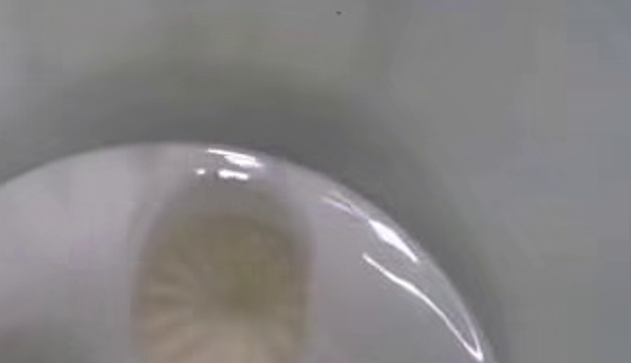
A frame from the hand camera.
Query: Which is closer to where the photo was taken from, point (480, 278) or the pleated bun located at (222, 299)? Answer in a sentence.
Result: I'd say the pleated bun located at (222, 299).
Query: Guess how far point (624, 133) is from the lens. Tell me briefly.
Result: Looks like 15 inches.
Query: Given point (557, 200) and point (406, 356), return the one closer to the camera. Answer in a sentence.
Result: Point (406, 356) is closest.
